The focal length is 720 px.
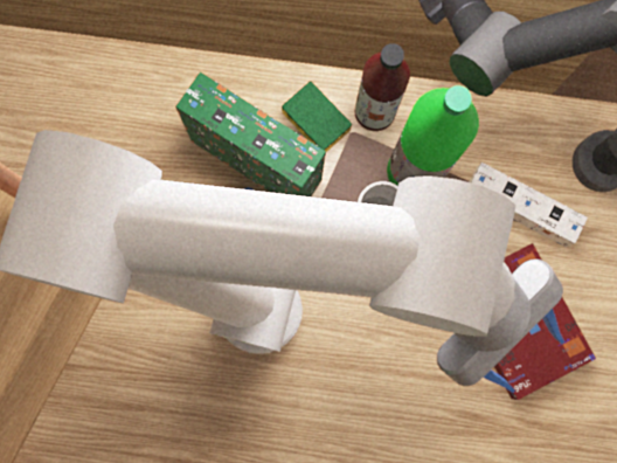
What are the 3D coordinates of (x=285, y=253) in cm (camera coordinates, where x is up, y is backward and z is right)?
(-1.6, -53.6, -1.7)

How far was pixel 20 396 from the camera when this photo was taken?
3.475ft

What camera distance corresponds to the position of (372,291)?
22.07 inches

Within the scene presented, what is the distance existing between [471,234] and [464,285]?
39 millimetres

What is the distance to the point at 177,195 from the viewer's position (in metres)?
0.54

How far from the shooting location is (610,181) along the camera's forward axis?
1.11 m

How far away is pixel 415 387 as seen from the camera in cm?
108.2

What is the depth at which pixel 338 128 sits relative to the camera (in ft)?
3.69

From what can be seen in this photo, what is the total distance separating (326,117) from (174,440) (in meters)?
0.54

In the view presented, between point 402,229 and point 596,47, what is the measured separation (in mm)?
454

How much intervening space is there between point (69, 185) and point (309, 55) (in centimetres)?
133.8

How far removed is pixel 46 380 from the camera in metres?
1.06

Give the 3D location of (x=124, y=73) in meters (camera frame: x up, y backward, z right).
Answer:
(0.253, -1.166, -0.295)

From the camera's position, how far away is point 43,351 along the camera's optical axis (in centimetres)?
107.2

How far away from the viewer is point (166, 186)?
54.3 centimetres

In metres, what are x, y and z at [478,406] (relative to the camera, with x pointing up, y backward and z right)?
(-0.265, -1.078, 0.259)
